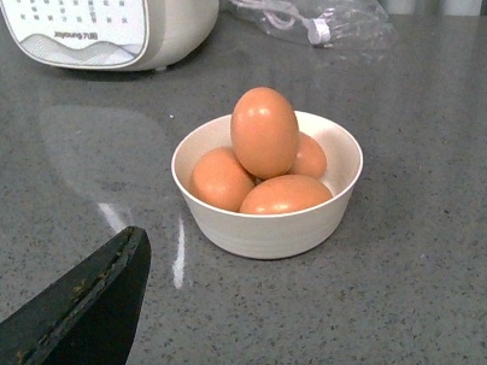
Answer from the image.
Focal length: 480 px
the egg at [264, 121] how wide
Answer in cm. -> It measures about 4.1 centimetres.
